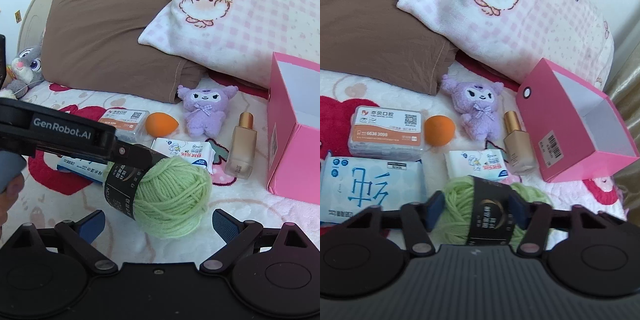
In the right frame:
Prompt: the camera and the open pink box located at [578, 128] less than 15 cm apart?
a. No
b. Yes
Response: a

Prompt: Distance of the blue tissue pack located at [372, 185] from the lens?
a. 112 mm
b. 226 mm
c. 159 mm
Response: c

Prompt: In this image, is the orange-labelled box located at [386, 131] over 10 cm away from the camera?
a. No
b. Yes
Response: b

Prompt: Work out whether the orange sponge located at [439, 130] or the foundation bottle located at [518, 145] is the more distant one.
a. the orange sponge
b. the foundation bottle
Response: b

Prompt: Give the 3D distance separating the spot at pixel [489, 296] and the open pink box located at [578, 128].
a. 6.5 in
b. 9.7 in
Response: b

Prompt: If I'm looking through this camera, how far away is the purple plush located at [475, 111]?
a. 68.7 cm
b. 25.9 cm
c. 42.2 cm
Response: b

